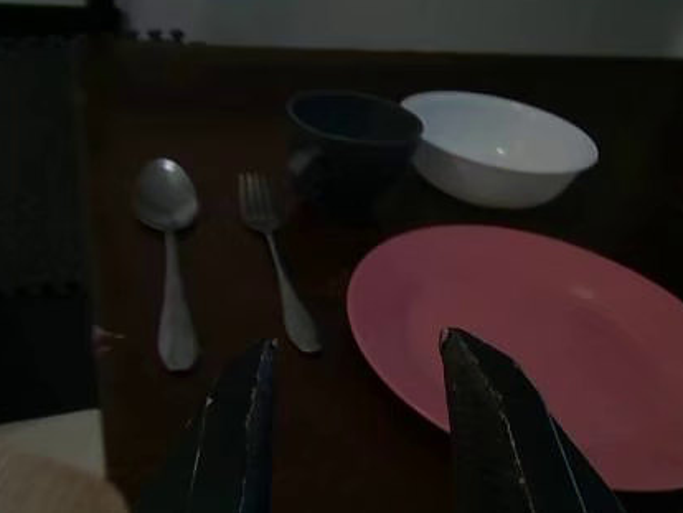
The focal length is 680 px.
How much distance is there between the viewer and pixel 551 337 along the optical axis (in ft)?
1.264

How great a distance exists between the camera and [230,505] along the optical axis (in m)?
0.070

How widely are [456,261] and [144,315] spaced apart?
192 millimetres

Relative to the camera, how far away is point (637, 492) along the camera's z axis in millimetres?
286

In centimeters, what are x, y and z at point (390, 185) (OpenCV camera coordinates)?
(3.3, -4.8, 46.6)

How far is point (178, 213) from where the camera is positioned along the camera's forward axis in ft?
1.412

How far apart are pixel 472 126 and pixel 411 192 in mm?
109

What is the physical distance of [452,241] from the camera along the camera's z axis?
435 millimetres

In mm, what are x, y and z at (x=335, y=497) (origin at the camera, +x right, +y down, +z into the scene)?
(-2, 95, 265)

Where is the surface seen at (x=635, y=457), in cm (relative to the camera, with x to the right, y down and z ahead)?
(13.1, 9.0, 30.6)

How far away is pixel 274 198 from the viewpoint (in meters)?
0.473

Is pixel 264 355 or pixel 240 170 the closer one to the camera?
pixel 264 355

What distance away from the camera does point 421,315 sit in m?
0.380

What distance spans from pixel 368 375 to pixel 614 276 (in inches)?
7.18

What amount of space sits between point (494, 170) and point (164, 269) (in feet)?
0.797

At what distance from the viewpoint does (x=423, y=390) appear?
31.8 cm

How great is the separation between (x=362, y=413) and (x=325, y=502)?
2.12 inches

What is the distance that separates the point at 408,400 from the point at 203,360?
3.87 inches

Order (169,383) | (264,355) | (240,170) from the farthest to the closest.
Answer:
(240,170) > (169,383) > (264,355)

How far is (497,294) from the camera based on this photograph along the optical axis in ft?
1.355

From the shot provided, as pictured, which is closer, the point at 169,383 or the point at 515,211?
the point at 169,383

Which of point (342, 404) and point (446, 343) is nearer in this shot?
point (446, 343)

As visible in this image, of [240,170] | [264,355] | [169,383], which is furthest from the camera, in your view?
[240,170]
